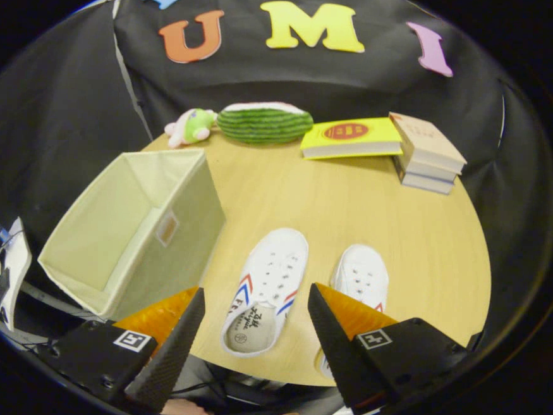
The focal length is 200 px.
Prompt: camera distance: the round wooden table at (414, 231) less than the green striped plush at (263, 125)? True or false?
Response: True

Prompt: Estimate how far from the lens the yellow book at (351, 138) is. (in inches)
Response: 18.6 inches

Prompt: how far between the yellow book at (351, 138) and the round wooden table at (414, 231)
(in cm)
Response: 29.9 centimeters

